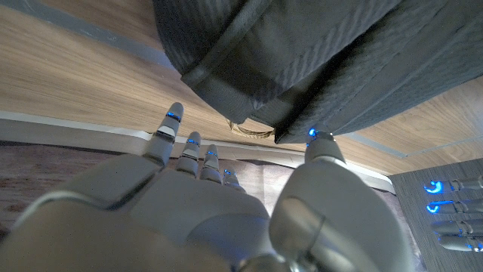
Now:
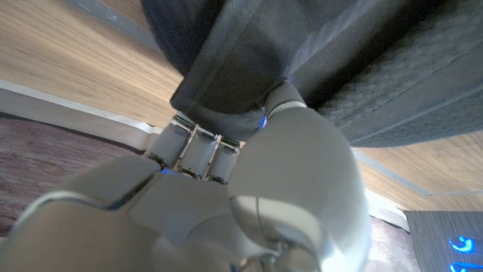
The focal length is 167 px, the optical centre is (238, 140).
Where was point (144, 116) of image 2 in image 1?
[142, 125]
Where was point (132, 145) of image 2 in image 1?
[134, 153]
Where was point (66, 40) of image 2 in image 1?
[67, 63]
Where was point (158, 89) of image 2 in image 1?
[155, 97]
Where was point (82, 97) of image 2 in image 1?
[81, 115]
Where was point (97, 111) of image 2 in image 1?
[96, 126]
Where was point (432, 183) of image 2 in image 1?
[405, 144]
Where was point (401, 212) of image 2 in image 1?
[386, 177]
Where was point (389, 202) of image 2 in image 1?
[374, 170]
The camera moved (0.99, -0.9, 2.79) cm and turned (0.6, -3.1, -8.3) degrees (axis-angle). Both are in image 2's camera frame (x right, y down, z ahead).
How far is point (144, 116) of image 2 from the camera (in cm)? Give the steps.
Match in image 1: (142, 125)
Lens distortion: small
Corrected for the turn = (142, 125) rotated by (-0.6, 3.1, 8.3) degrees = (157, 115)
Shift in x = 157 - 144 = 13 px
Pixels from centre = 157 - 238 = -81 px
Depth = (focal length · move right - pixels from centre · move ahead) / shift = (167 · 0.99 - (-81) · 2.79) / 13 = (165.33 - (-225.99)) / 13 = 391.32 / 13 = 30.1 cm
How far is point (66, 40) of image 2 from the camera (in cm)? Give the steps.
Match in image 1: (67, 63)
Lens distortion: small, but non-square pixels can throw off triangulation
Estimated depth ≈ 18.4 cm
